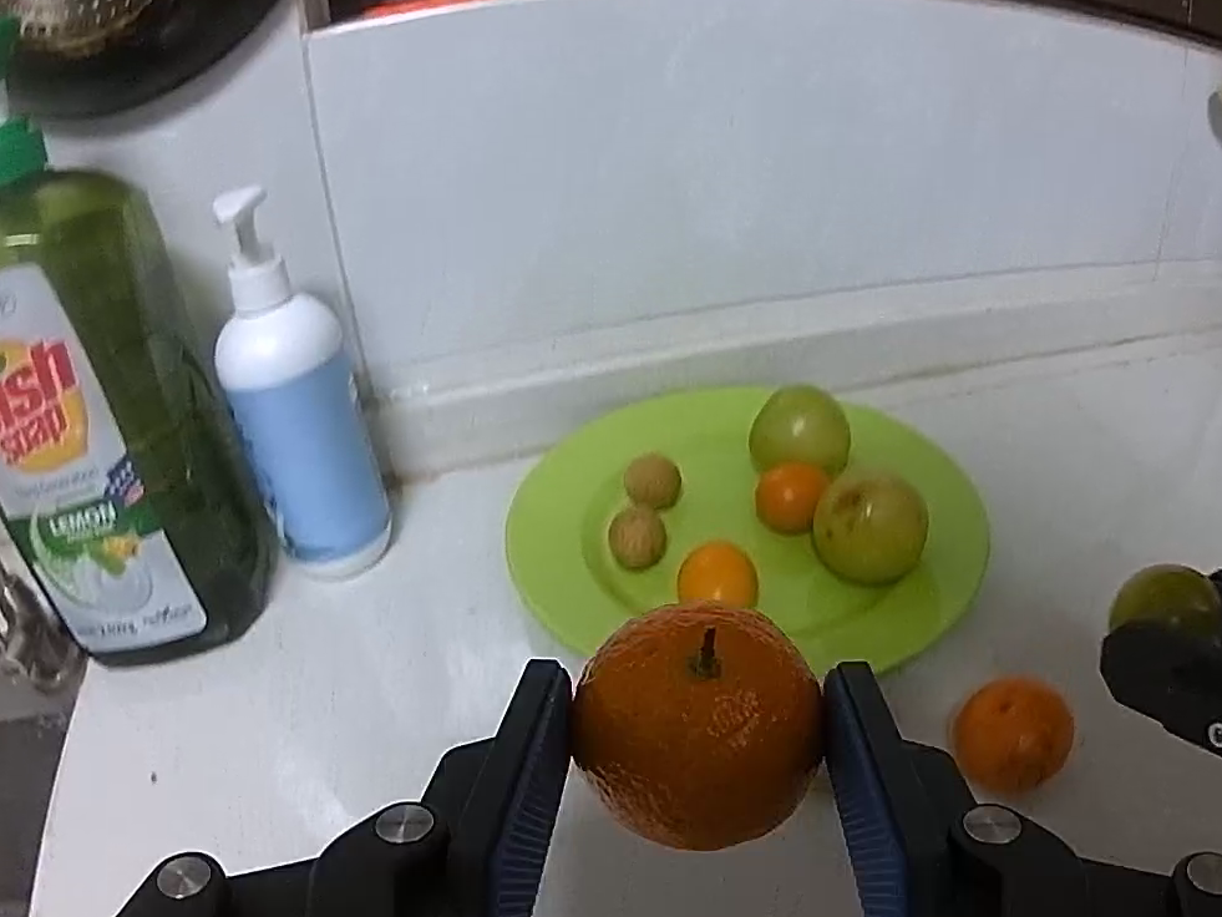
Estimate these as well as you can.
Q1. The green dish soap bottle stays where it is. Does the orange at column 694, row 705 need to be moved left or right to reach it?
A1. left

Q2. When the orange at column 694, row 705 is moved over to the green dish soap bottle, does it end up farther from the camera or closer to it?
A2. farther

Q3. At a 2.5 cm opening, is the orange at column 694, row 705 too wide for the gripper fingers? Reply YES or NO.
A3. YES

